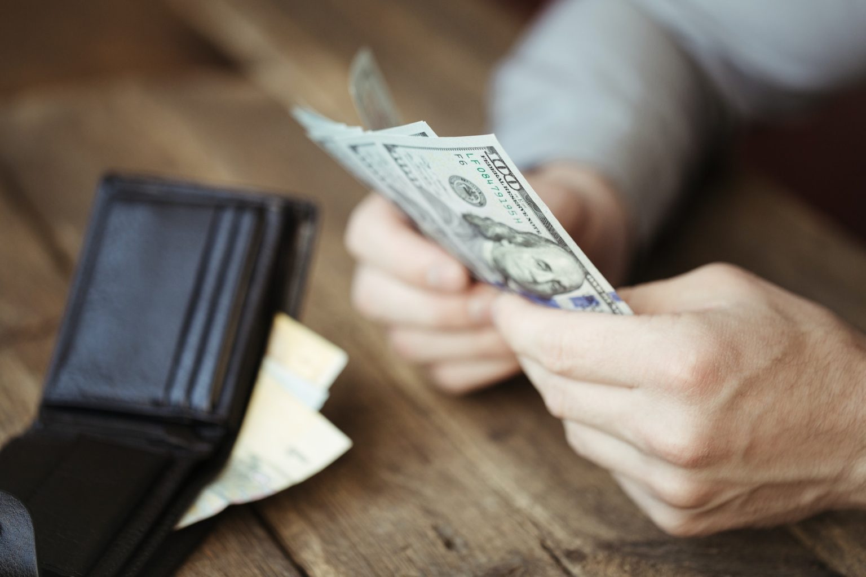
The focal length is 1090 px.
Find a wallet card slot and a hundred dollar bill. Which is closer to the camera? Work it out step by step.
Wallet card slot: at (130, 305), depth: about 44.2 cm
Hundred dollar bill: at (486, 216), depth: about 39.1 cm
Depths: 39.1 < 44.2
Closer to the camera: hundred dollar bill
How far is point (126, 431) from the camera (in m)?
0.42
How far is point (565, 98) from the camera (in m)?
0.57
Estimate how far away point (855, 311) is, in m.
0.53
